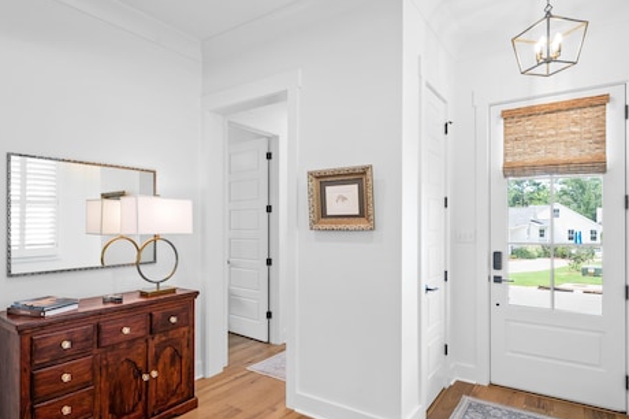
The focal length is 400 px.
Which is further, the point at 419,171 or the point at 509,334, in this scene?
the point at 509,334

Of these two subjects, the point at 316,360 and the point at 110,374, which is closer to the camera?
the point at 110,374

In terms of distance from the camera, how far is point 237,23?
314 cm

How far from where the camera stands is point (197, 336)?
342 centimetres

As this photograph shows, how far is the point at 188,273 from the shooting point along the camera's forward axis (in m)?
3.34

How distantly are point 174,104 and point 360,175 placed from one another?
5.69ft

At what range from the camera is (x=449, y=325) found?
3453 millimetres

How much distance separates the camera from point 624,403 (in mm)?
2901

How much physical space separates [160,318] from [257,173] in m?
2.19

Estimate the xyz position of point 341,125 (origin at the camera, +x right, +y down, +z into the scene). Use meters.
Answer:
(0.17, -0.56, 2.71)

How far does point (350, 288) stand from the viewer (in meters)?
2.65

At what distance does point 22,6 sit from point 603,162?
396cm

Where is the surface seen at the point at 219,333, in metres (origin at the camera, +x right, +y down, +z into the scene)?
(-0.85, 1.10, 3.53)

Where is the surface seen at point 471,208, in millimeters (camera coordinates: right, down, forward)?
(1316, -5, 3465)

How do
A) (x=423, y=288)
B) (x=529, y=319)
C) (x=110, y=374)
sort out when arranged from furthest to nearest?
(x=529, y=319) > (x=423, y=288) > (x=110, y=374)

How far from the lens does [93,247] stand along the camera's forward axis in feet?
8.74

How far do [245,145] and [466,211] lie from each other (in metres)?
2.48

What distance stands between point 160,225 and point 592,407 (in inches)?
131

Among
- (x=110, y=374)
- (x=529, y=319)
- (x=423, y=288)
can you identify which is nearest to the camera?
(x=110, y=374)

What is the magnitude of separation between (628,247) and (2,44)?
4.22m

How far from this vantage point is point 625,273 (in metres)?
2.91

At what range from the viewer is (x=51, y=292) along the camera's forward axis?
2443mm
